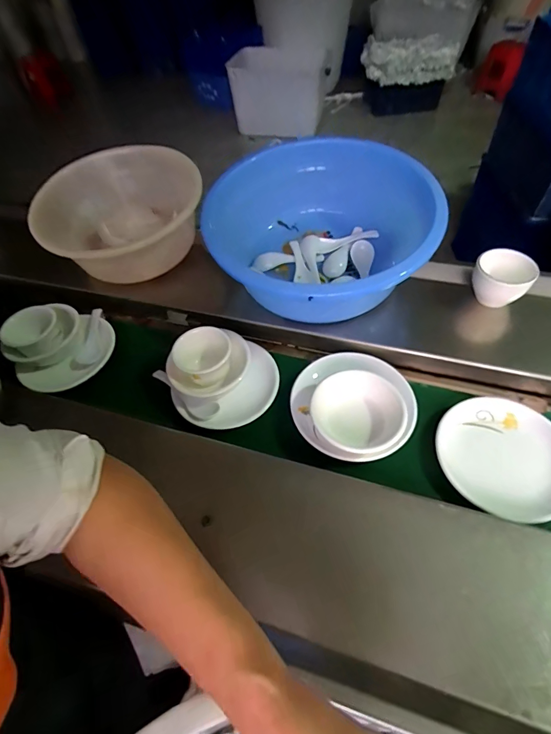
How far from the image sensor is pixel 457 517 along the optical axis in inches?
15.33

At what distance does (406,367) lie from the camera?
542 millimetres

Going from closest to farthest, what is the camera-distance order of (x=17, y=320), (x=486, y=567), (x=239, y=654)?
(x=239, y=654), (x=486, y=567), (x=17, y=320)

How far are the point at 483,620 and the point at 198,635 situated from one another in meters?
0.261

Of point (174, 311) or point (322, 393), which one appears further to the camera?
point (174, 311)

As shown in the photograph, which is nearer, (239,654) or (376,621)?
(239,654)

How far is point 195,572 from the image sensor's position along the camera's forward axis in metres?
0.257

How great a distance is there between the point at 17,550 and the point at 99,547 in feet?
0.162

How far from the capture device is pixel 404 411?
0.458m

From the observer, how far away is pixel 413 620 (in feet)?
1.113

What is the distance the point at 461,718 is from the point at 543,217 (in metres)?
1.564

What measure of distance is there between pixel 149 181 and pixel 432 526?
0.680 m

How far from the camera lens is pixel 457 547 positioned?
37.1 centimetres

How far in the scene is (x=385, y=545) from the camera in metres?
0.372

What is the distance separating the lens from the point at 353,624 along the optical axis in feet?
1.124

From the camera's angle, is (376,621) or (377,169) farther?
(377,169)

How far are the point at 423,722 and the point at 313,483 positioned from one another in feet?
0.683

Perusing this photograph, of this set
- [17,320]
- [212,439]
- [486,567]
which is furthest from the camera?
[17,320]

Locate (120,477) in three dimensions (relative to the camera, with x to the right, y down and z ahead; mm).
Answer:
(-118, 84, 292)

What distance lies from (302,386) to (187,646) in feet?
1.080

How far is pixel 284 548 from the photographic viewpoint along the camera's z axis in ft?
1.266

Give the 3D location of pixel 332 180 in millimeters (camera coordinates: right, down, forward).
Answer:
(93, -305, 628)

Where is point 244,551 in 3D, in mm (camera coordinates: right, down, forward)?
(-31, 187, 388)
